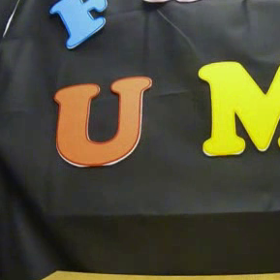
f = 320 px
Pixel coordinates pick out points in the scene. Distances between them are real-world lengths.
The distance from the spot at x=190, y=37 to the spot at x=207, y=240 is 64.5 centimetres.
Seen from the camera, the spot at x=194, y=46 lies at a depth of 85.1 centimetres.
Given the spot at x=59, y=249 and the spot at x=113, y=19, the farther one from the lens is the spot at x=113, y=19.
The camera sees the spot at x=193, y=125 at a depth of 79.4 centimetres.
